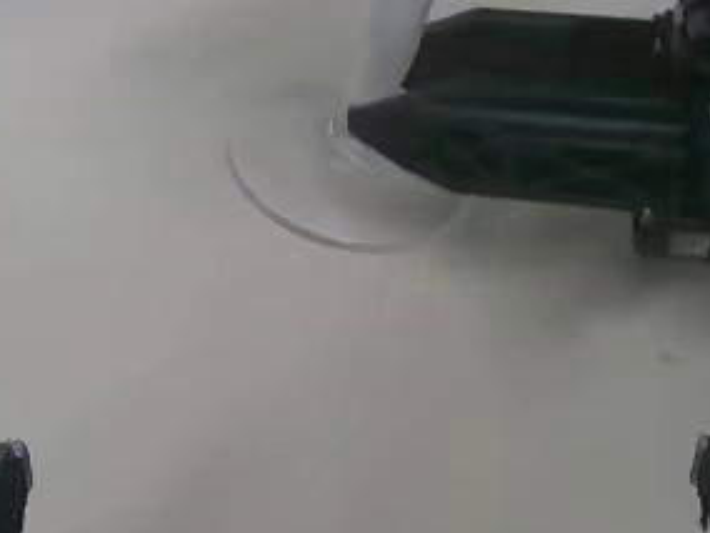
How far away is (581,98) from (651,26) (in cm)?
3.9

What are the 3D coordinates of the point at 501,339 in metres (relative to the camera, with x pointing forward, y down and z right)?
(0.245, 0.018, 0.036)

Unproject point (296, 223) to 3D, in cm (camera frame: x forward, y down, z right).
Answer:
(25.8, -1.0, -1.5)

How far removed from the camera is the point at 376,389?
0.23 m

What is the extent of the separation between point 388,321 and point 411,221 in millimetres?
37

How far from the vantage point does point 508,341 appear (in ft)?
0.80

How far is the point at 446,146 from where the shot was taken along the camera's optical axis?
229mm

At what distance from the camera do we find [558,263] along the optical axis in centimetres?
26.9

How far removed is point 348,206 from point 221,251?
39mm

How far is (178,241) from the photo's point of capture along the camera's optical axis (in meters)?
0.24

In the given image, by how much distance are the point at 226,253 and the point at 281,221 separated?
0.064 ft

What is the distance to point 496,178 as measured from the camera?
231mm

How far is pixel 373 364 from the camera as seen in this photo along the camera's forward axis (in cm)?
23.1

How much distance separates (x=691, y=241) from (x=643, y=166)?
0.03 meters

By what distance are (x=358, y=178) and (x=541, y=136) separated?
0.06 m

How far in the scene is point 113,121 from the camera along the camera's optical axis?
10.62 inches

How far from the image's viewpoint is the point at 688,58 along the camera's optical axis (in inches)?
8.87

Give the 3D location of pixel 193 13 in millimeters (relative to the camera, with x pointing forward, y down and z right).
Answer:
(311, -77, -50)
